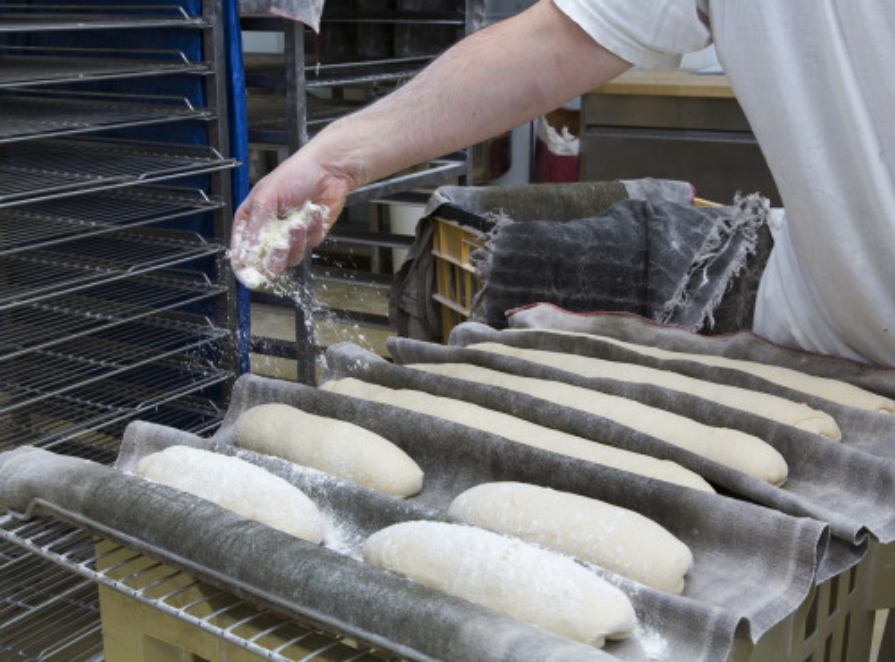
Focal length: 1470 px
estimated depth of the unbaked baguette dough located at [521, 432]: 1.78 m
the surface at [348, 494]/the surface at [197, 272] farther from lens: The surface at [197, 272]
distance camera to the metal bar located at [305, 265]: 2.77 m
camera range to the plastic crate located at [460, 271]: 2.55 m
